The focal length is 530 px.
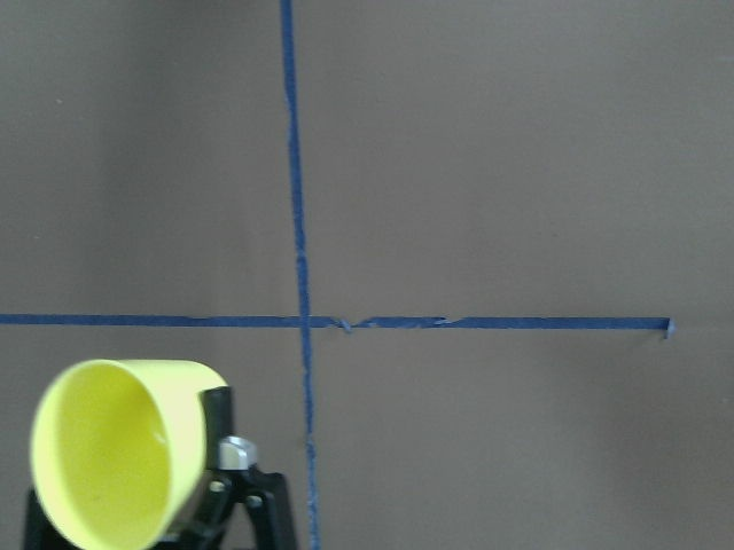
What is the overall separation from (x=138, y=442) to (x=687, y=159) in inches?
17.09

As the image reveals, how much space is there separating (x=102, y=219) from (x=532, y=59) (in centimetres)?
39.8

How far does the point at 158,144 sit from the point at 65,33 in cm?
12.9

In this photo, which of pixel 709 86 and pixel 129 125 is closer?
pixel 709 86

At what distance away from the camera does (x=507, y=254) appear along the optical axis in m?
0.44

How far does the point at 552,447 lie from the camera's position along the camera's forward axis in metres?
0.46

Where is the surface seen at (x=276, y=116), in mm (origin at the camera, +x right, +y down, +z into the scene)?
(-78, -134, 452)

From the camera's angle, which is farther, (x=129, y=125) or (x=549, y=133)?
(x=129, y=125)

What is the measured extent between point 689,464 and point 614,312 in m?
0.15

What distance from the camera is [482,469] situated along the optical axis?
0.47 meters

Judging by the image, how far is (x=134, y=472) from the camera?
0.911 feet

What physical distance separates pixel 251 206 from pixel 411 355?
0.628 ft

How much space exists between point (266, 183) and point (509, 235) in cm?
21.2

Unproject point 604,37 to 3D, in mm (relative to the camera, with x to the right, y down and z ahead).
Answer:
(184, -184, 411)

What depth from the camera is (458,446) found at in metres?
0.47

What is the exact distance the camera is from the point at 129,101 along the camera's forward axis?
46.8cm

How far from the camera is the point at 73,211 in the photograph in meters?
0.49

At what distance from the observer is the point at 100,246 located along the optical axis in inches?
19.27

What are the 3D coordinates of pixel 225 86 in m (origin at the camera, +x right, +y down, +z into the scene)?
(-0.123, -0.161, 0.455)

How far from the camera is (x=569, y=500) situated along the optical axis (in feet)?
1.51

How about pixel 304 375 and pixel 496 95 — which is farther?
pixel 304 375
